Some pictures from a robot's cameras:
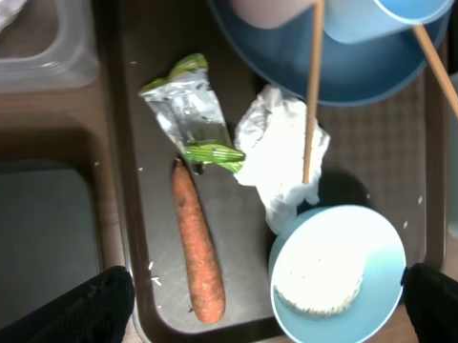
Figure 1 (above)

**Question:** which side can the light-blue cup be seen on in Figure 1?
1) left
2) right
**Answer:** 2)

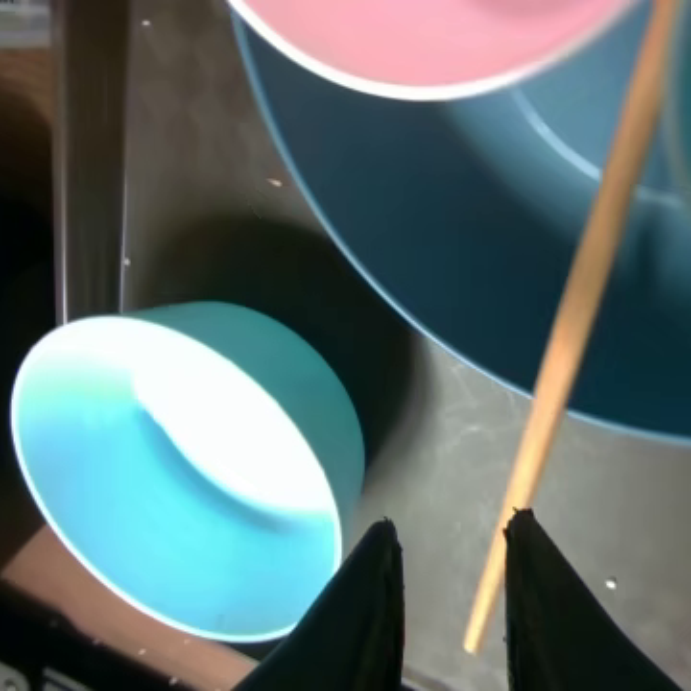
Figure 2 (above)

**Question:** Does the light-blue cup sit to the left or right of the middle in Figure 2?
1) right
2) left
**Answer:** 2)

